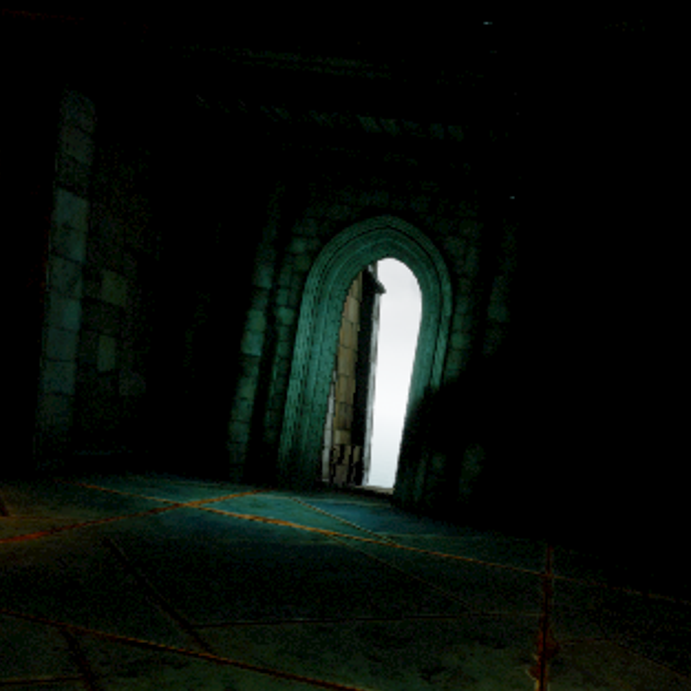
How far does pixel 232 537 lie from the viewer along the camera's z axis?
22.9 ft

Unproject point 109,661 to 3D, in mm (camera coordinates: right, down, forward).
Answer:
(-1182, 1624, 3623)

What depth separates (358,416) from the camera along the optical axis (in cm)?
2029

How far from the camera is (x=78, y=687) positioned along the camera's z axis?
328 cm

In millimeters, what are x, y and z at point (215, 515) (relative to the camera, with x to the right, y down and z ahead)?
(-1413, 1951, 8055)

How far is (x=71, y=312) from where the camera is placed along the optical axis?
9798mm

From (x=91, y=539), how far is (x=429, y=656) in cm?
331

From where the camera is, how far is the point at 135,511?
7.70 meters

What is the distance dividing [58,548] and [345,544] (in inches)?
110

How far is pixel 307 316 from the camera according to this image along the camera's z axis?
1127cm

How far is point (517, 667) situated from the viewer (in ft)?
13.6

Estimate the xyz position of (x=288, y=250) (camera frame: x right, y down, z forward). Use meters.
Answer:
(-0.78, -1.37, 11.48)

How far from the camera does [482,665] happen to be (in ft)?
13.5

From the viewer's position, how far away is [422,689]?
365cm
